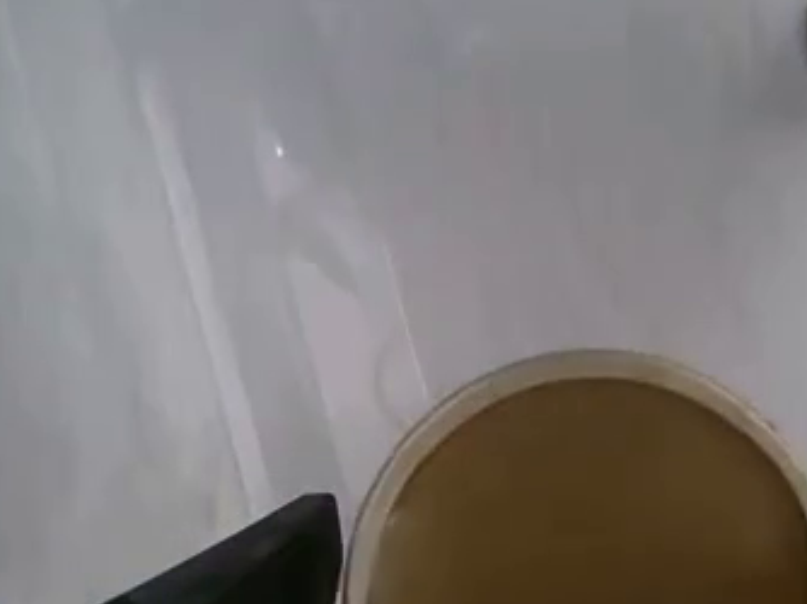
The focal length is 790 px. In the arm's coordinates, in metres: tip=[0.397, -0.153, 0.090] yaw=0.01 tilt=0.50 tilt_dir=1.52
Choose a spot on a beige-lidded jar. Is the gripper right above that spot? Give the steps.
Beige-lidded jar: pixel (588, 588)
Where the gripper would land: (593, 526)
Offset right in the picture ≈ -0.001 m
Offset up in the picture ≈ -0.007 m
Picture right, in the arm's axes = (cos(yaw), sin(yaw)) = (cos(0.01), sin(0.01)) = (1.000, 0.010)
Picture up, in the arm's axes = (-sin(yaw), cos(yaw)) = (-0.010, 1.000)
Move = offset right · picture right + offset up · picture up = -0.001 · (1.000, 0.010) + (-0.007) · (-0.010, 1.000) = (-0.001, -0.007) m
Goal = tip + move = (0.397, -0.153) + (-0.001, -0.007) = (0.396, -0.160) m
Distance to move = √((-0.001)² + (-0.007)²) = 0.007 m
Lined up (within 0.02 m)? 0.007 < 0.02, so yes
